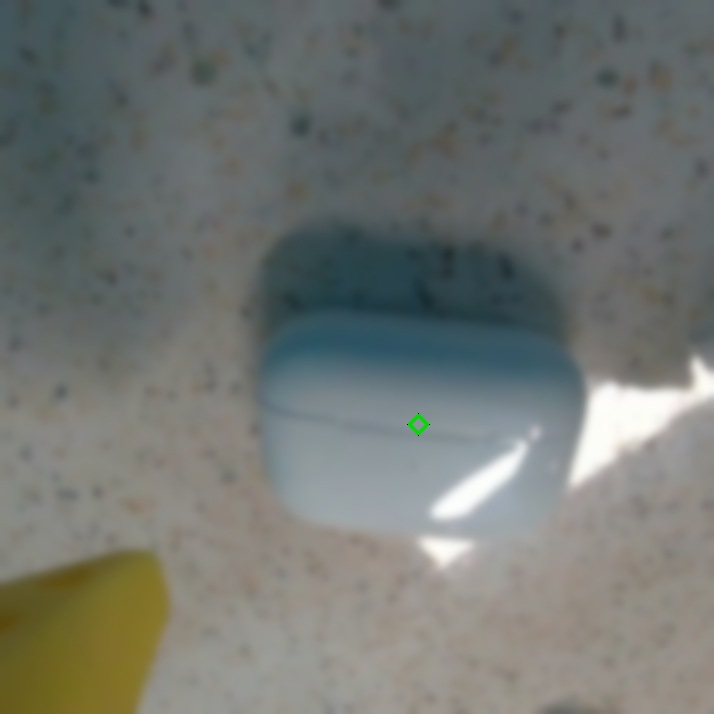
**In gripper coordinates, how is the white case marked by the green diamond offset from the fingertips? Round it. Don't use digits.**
One centimetre to the left / two centimetres up / two centimetres forward

